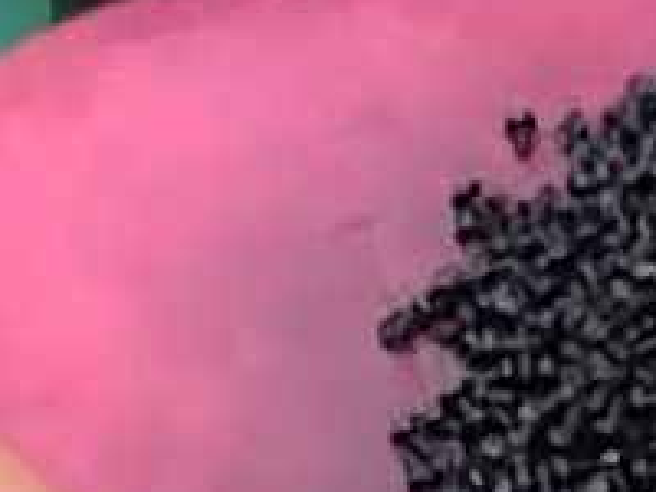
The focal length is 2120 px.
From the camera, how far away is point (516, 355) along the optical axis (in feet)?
0.946

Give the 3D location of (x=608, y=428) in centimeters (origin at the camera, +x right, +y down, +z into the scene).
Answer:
(3.7, 2.4, 27.8)

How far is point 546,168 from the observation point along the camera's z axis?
1.010 feet

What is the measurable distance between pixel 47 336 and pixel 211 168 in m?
0.036

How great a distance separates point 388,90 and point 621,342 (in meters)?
0.059

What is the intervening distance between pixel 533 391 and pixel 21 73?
0.097 m

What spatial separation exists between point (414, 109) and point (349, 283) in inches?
1.22

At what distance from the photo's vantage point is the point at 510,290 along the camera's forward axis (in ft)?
0.968

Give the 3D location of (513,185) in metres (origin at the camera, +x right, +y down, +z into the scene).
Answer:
(0.027, -0.009, 0.309)

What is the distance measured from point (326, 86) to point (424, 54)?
0.016 metres

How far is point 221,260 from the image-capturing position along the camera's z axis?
305mm

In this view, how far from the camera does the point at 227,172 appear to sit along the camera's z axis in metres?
0.312

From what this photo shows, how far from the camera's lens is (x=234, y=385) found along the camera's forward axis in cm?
29.5

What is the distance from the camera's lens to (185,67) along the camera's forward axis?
1.069 ft

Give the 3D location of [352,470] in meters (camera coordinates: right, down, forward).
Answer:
(0.003, 0.030, 0.287)

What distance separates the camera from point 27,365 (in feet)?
0.975

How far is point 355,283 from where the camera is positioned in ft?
0.992
